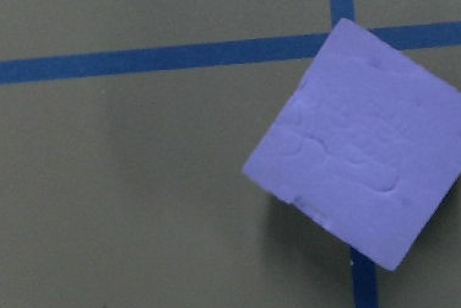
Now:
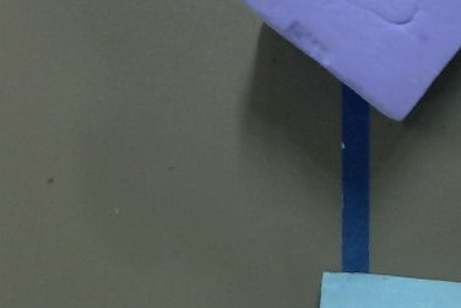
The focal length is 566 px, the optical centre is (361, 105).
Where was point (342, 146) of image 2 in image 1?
[351, 263]
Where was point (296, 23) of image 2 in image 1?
[299, 197]
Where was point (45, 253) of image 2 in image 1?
out of view
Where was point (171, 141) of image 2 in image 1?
[203, 269]
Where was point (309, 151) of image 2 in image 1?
[323, 270]
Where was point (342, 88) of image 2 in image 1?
hidden
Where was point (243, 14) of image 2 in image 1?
hidden
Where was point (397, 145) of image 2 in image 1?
hidden
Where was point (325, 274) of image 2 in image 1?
out of view
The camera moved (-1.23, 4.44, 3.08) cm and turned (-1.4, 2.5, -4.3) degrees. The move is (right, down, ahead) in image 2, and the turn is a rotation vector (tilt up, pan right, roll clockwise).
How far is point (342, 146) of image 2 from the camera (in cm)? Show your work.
Same point in image 1: (351, 263)
Lens distortion: small
Corrected for the turn = (351, 263) rotated by (1.4, -2.5, 4.3) degrees = (315, 246)
Parallax in y = 246 - 146 = 100 px
Pixels from centre = 246 - 105 = 141 px
Depth = (focal length * move down - pixels from centre * move ahead) / parallax = (566 * 4.44 - 141 * 3.08) / 100 = (2513.04 - 434.28) / 100 = 2078.76 / 100 = 20.8 cm
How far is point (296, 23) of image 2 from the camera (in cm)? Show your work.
Same point in image 1: (299, 197)
Lens distortion: small
Corrected for the turn = (299, 197) rotated by (1.4, -2.5, 4.3) degrees = (268, 178)
Parallax in y = 178 - 23 = 155 px
Pixels from centre = 178 - 105 = 73 px
Depth = (focal length * move down - pixels from centre * move ahead) / parallax = (566 * 4.44 - 73 * 3.08) / 155 = (2513.04 - 224.84) / 155 = 2288.2 / 155 = 14.8 cm
